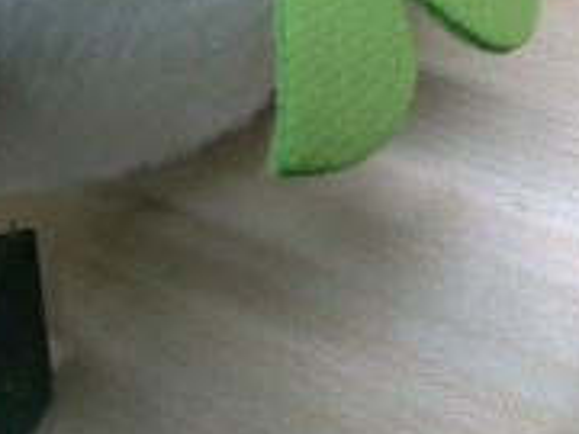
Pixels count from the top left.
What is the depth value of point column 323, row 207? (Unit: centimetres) 12.0 centimetres
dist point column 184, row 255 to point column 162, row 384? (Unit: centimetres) 2.2 centimetres
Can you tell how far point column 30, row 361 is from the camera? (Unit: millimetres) 84 millimetres
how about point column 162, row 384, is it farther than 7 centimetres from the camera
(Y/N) Y
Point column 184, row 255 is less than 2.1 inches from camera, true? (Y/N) N
